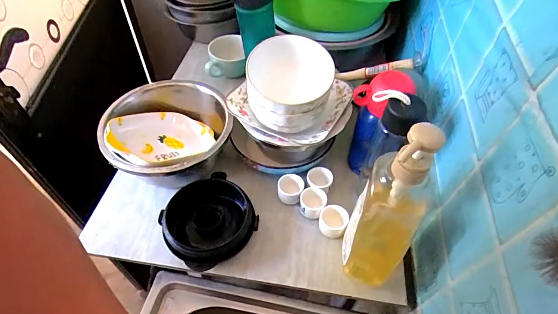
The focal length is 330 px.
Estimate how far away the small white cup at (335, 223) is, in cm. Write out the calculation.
Edges: (333, 204), (333, 238)
True span: about 5.4 cm
Span in the image = 238 - 204 = 34 px
Depth = focal length * true span / span in the image = 330 * 5.4 / 34 = 52.4 cm
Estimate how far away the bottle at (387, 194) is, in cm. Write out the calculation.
Edges: (431, 122), (358, 281)
True span: about 20.2 cm
Span in the image = sqrt((431 - 358)^2 + (281 - 122)^2) = 175 px
Depth = focal length * true span / span in the image = 330 * 20.2 / 175 = 38.1 cm
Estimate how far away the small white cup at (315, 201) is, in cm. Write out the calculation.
Edges: (313, 187), (313, 219)
True span: about 5.3 cm
Span in the image = 219 - 187 = 32 px
Depth = focal length * true span / span in the image = 330 * 5.3 / 32 = 54.7 cm
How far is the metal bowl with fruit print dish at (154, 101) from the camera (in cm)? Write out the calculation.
Edges: (97, 127), (232, 127)
True span: about 23.5 cm
Span in the image = 232 - 97 = 135 px
Depth = focal length * true span / span in the image = 330 * 23.5 / 135 = 57.4 cm
